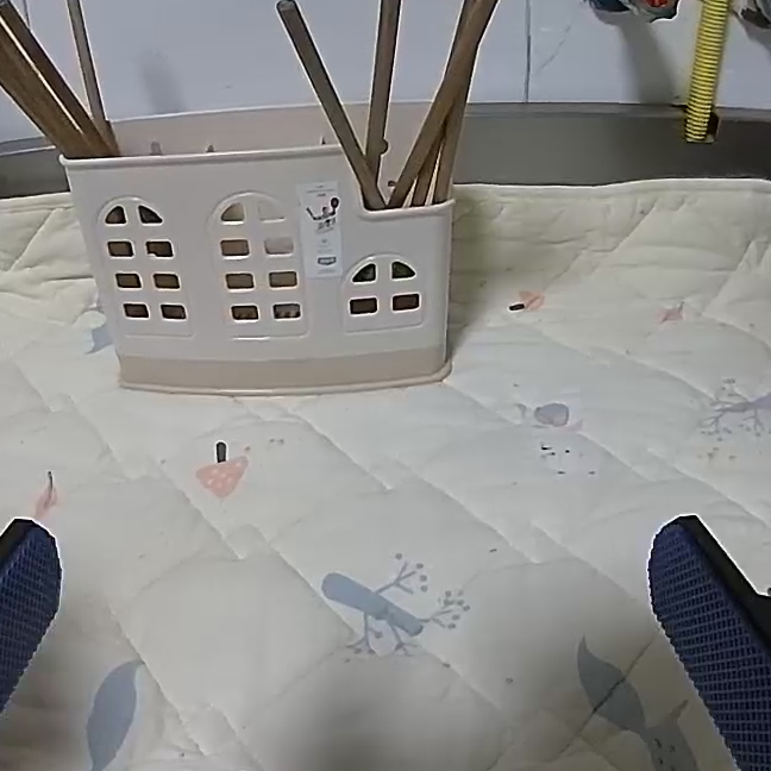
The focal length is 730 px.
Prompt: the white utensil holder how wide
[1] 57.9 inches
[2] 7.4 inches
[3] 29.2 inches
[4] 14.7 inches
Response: 2

